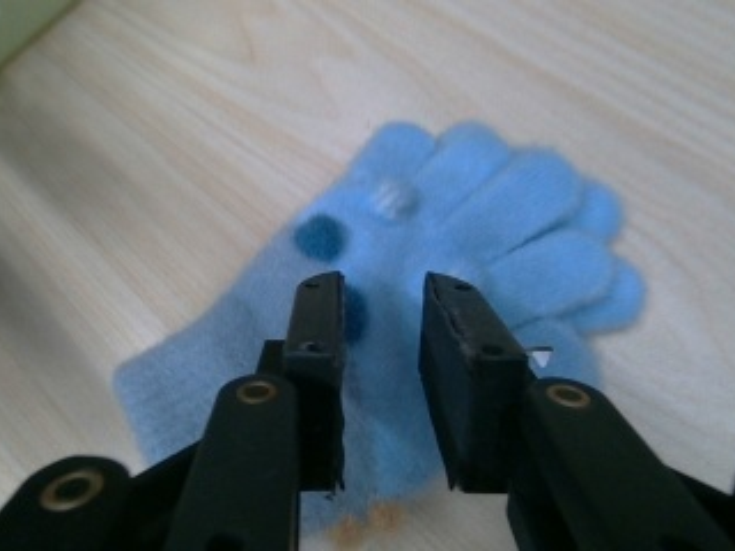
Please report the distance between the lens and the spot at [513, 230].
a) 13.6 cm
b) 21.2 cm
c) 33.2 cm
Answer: a)
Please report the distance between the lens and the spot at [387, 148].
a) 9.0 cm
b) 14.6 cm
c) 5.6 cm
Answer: b)
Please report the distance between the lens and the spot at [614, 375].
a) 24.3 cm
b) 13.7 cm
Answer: b)
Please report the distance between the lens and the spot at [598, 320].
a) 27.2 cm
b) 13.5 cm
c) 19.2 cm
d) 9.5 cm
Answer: b)
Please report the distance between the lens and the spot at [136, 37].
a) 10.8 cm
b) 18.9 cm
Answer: b)
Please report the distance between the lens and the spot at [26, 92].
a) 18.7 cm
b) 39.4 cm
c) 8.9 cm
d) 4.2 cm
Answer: a)
